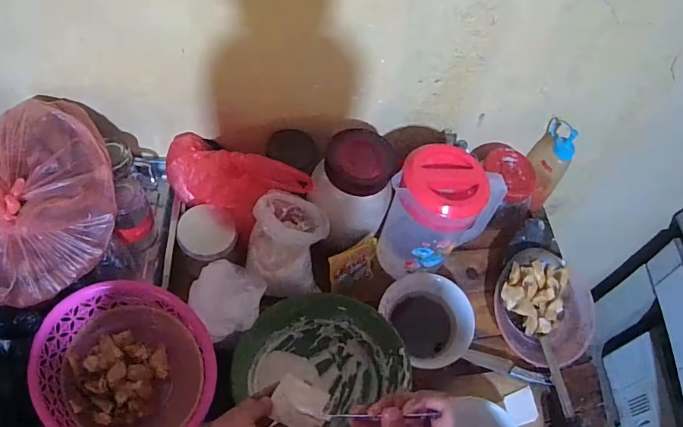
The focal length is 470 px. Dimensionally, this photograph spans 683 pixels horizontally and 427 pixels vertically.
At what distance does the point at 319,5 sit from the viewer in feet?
1.909

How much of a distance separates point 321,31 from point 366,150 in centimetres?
18.3

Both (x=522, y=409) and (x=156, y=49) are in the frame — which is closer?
(x=156, y=49)

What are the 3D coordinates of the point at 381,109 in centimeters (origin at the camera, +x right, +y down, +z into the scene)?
(7.0, -17.2, 77.0)

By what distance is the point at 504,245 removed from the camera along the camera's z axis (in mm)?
858

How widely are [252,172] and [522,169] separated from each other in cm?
48.4

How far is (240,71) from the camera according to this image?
2.172 feet

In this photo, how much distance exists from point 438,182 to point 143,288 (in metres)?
0.447

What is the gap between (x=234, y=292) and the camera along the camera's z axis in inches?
24.52

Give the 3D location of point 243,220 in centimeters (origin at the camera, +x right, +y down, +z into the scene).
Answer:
(-14.5, 1.1, 68.8)

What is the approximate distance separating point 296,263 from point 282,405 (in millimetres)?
278

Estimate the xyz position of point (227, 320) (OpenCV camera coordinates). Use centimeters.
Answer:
(-15.0, 14.7, 61.2)

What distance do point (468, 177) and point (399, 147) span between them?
22.2cm

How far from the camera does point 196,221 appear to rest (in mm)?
669

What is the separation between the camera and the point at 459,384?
71.4 centimetres

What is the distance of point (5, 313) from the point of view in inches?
20.63

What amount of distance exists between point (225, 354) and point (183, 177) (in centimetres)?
28.8

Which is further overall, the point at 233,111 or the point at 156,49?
the point at 233,111

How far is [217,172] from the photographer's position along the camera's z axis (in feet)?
2.113

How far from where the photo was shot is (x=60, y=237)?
1.854ft
